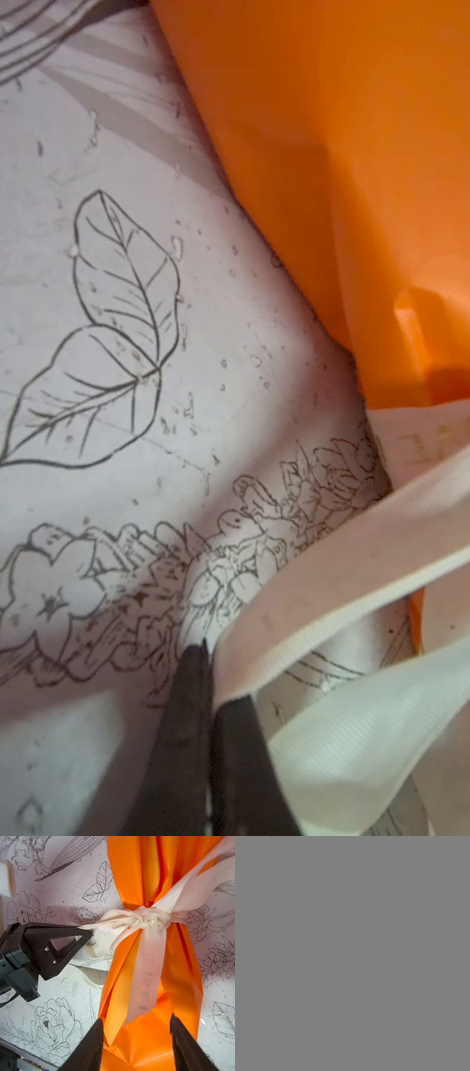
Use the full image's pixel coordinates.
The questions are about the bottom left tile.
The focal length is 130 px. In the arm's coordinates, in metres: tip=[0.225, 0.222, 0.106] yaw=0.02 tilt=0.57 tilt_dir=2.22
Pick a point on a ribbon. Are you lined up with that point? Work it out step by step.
Ribbon: at (153, 958)
Spot straight below the gripper: (139, 1018)
Offset right in the image: about 0.008 m
Offset up in the image: about 0.044 m
Image right, in the arm's axes = (cos(yaw), sin(yaw)) = (cos(0.02), sin(0.02)) = (1.000, 0.020)
Image up, in the arm's axes = (-sin(yaw), cos(yaw)) = (-0.020, 1.000)
Move = offset right * image right + offset up * image up = 0.008 * (1.000, 0.020) + 0.044 * (-0.020, 1.000) = (0.007, 0.044) m
Goal = tip + move = (0.225, 0.222) + (0.007, 0.044) = (0.232, 0.266) m
Distance to move = sqrt(0.007^2 + 0.044^2) = 0.045 m
Lined up (within 0.02 m)? 0.045 >= 0.02, so no
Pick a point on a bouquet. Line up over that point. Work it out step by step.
Bouquet: at (135, 866)
Spot straight below the gripper: (139, 1018)
Offset right in the image: about -0.008 m
Offset up in the image: about 0.119 m
Image right, in the arm's axes = (cos(yaw), sin(yaw)) = (cos(0.02), sin(0.02)) = (1.000, 0.020)
Image up, in the arm's axes = (-sin(yaw), cos(yaw)) = (-0.020, 1.000)
Move = offset right * image right + offset up * image up = -0.008 * (1.000, 0.020) + 0.119 * (-0.020, 1.000) = (-0.010, 0.119) m
Goal = tip + move = (0.225, 0.222) + (-0.010, 0.119) = (0.215, 0.341) m
Distance to move = sqrt((-0.010)^2 + 0.119^2) = 0.119 m
Lined up already (within 0.02 m)? 0.119 >= 0.02, so no
